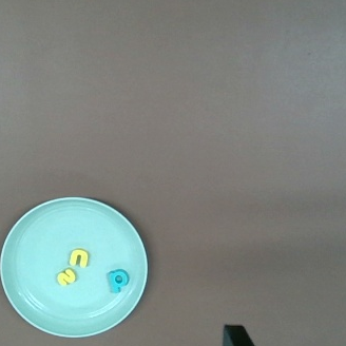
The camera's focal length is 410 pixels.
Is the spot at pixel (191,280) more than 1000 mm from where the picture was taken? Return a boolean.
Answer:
False
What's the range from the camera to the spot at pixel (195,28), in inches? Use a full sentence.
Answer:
From where the picture was taken, the spot at pixel (195,28) is about 21.5 in away.
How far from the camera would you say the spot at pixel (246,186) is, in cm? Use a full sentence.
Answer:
Measured from the camera, the spot at pixel (246,186) is 57.8 cm away.
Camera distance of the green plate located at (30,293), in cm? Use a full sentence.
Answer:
The distance between the lens and the green plate located at (30,293) is 54.8 cm.
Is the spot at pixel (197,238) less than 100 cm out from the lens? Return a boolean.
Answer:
True
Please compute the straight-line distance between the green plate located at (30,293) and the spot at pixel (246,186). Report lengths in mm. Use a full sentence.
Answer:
In the real scene, the green plate located at (30,293) and the spot at pixel (246,186) are separated by 336 mm, point to point.
